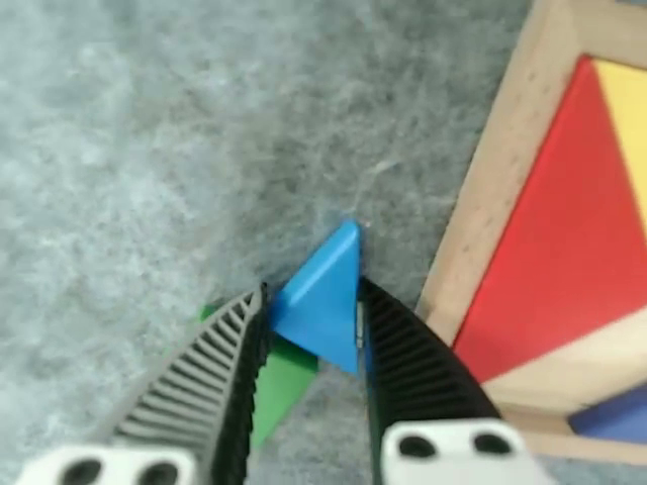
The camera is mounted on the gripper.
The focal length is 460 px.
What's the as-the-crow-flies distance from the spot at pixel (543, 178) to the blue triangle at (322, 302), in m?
Somewhere around 0.052m.
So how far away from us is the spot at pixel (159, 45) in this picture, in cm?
I'd estimate 8.4cm.
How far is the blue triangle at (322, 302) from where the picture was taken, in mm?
The blue triangle at (322, 302) sits about 105mm away.
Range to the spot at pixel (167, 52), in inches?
It's about 3.3in away.
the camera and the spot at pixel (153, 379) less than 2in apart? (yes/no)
no
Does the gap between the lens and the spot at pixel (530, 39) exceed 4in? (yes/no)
no
